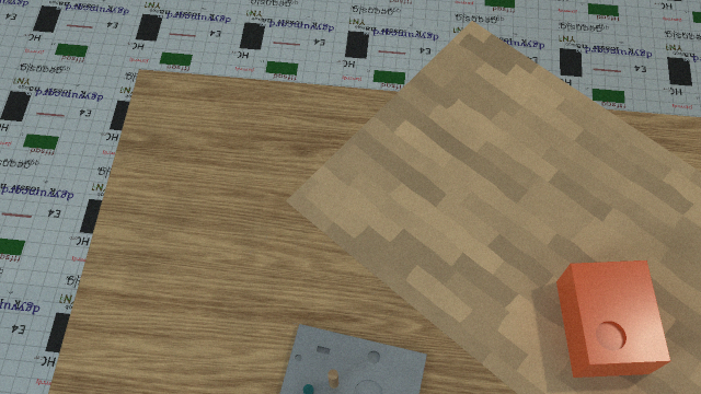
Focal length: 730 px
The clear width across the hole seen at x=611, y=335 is 2.9cm.
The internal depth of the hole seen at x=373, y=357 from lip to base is 0.5cm.
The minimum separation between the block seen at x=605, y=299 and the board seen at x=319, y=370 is 14.7cm.
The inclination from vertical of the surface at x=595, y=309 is 90°.
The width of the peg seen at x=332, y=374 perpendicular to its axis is 1.0cm.
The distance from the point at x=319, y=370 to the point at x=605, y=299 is 29.4cm.
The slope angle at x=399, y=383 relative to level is 0°.
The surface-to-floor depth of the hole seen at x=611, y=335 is 0.6cm.
